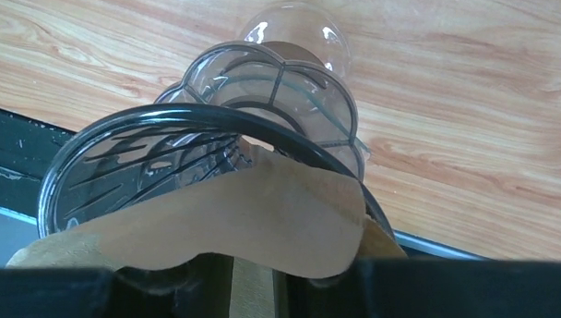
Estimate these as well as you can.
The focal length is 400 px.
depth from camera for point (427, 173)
approximately 32.5 cm

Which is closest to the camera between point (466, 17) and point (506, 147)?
point (466, 17)

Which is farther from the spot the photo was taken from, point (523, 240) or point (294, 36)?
point (523, 240)

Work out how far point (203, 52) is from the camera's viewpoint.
approximately 29.2 cm

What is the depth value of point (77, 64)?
approximately 31.4 cm

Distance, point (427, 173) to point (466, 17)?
approximately 12.1 cm

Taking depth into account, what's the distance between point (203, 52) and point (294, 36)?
approximately 6.9 cm

